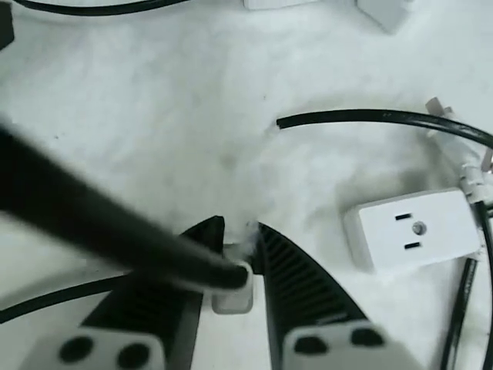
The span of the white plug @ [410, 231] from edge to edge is 2.8 cm.
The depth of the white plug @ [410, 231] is 14.1 cm.
